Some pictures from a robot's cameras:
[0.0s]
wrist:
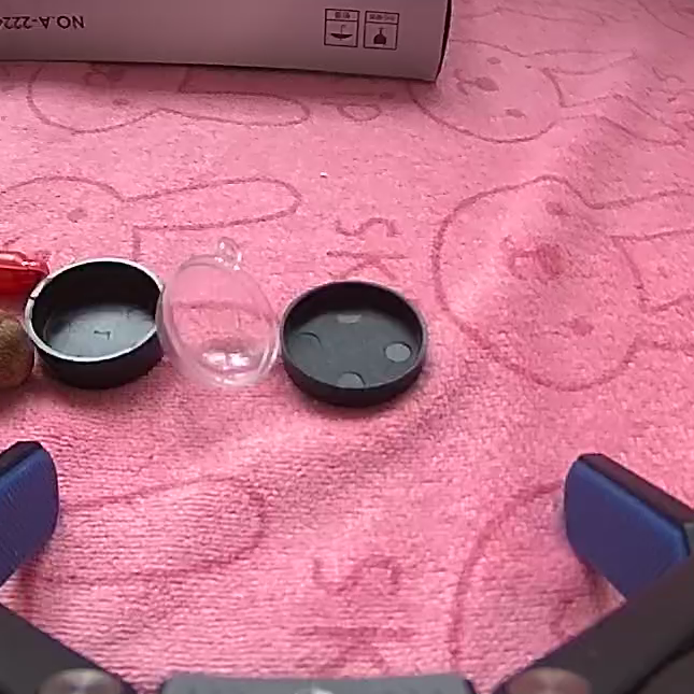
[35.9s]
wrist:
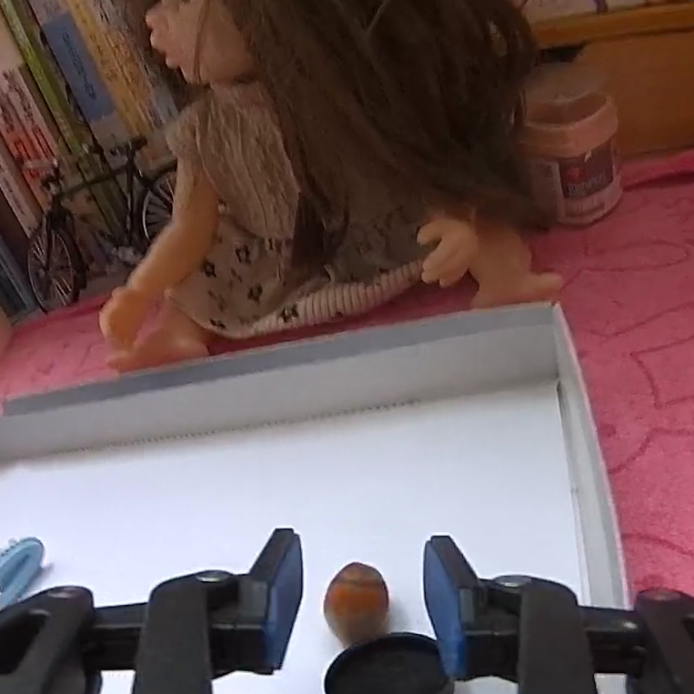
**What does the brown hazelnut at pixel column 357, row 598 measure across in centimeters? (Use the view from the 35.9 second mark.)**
Around 1.9 centimetres.

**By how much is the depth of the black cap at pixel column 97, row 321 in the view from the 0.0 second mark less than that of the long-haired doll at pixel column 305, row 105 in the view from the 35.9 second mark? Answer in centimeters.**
5.6 centimetres.

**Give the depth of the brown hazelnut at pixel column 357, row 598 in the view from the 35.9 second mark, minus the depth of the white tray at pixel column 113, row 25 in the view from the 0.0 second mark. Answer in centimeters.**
-10.0 centimetres.

